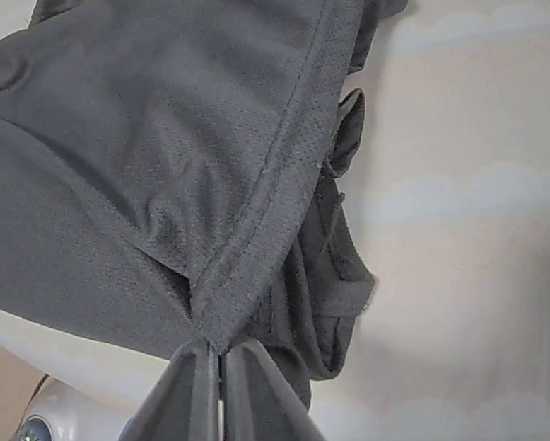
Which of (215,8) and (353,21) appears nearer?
(353,21)

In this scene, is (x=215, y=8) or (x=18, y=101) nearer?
(x=215, y=8)

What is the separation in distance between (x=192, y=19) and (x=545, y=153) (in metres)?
0.160

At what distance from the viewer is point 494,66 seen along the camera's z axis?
13.6 cm

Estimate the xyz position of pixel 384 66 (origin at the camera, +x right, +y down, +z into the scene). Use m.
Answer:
(0.050, -0.065, 0.151)

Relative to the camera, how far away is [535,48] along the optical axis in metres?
0.132

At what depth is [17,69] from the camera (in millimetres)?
199

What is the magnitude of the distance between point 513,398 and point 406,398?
0.035 meters

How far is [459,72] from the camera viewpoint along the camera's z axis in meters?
0.140

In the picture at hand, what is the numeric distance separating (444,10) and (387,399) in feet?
0.534

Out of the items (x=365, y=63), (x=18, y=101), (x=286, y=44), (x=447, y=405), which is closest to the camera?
(x=447, y=405)

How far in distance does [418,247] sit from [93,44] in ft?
0.632

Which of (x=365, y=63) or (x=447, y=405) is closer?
(x=447, y=405)

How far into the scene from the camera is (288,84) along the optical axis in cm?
12.7

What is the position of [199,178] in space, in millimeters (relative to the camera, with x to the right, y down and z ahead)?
(-26, -14, 122)

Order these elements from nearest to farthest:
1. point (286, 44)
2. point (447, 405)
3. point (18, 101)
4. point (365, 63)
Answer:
point (447, 405) < point (286, 44) < point (365, 63) < point (18, 101)

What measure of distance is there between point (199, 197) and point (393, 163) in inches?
2.93

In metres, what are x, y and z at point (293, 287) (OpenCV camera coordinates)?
(0.006, 0.020, 0.115)

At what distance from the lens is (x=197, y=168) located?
0.124m

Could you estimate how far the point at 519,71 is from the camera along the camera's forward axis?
13.2 cm

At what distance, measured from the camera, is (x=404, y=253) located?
13.0cm

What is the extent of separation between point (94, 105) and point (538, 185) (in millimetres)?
195

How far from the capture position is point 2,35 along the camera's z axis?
28.4cm
